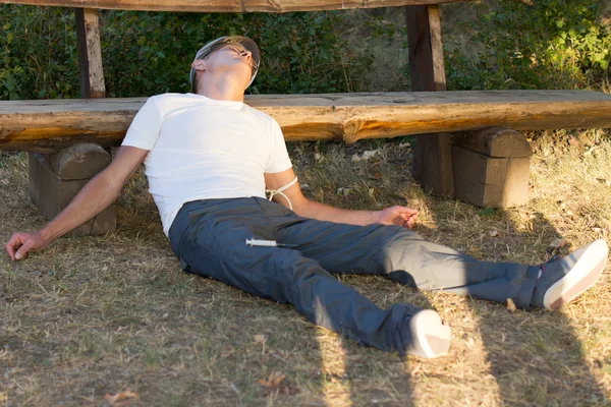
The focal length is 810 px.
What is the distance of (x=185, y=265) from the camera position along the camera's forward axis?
11.6 feet

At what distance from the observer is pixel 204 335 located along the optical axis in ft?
9.70

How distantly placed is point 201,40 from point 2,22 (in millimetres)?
1487

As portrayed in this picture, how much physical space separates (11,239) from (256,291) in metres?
1.16

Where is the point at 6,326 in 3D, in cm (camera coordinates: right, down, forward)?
(-111, 46, 303)

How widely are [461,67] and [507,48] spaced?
1.21 ft

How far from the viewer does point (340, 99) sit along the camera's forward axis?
460cm

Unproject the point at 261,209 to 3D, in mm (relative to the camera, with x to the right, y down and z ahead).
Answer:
(-194, 25, 3562)

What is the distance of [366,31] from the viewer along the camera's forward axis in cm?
813

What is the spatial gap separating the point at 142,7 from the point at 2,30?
169 cm

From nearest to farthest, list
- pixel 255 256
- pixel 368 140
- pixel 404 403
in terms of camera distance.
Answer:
pixel 404 403 < pixel 255 256 < pixel 368 140

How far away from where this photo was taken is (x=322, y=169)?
557cm

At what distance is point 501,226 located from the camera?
4582 millimetres

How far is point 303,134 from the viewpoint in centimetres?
442

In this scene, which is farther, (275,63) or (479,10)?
(479,10)

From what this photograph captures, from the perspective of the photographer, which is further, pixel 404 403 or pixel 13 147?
pixel 13 147

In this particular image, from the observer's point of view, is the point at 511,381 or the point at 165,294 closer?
the point at 511,381

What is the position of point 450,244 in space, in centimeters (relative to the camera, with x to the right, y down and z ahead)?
(77, 22, 430)

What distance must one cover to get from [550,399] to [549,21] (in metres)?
4.28

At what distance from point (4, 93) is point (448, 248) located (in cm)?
384

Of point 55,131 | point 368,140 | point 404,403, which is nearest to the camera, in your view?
point 404,403

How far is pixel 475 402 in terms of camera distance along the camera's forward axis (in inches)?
98.2

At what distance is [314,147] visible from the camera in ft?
19.9
